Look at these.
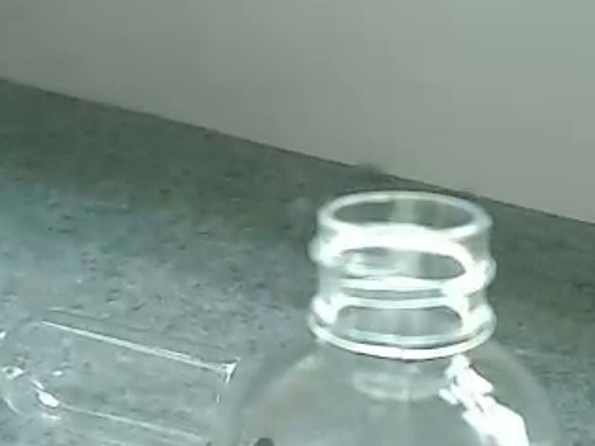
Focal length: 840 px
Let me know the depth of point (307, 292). 40.3 centimeters
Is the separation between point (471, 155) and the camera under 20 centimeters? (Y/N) N
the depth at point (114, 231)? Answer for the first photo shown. 46.3 centimeters
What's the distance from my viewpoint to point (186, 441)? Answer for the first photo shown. 31.2 centimeters
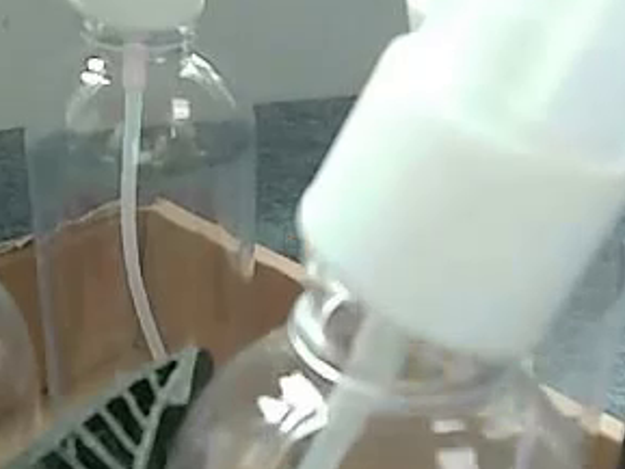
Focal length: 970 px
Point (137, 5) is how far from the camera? 15.5 centimeters
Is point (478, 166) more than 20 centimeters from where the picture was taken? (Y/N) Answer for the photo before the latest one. Y
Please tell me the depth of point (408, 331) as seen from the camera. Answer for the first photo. 9.8 centimeters
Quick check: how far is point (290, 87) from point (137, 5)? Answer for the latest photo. 29.4 centimeters
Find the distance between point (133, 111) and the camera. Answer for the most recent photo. 16.7 centimeters
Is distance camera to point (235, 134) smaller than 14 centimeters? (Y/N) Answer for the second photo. N
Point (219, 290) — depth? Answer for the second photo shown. 19.3 centimeters
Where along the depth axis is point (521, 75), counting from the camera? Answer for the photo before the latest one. 45.4 centimeters
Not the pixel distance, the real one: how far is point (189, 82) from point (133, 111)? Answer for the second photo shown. 1.1 centimeters
